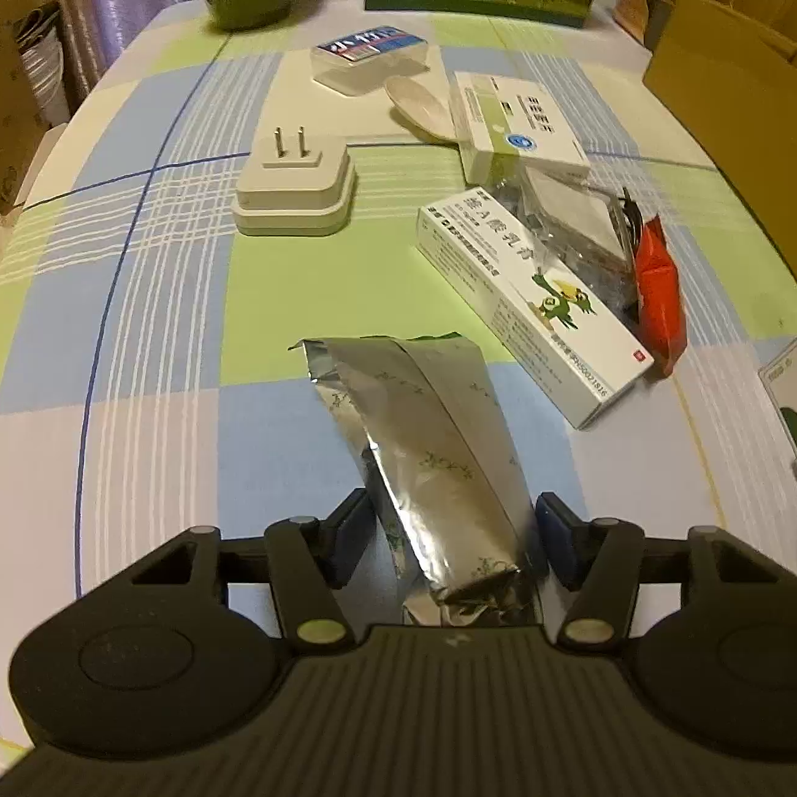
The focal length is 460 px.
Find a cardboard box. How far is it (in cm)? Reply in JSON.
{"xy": [579, 352], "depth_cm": 18.4}
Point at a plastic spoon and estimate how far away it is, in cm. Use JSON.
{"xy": [408, 95], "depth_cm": 27.1}
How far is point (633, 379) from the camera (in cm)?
18.3
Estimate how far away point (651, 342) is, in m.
0.20
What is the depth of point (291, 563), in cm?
8.1
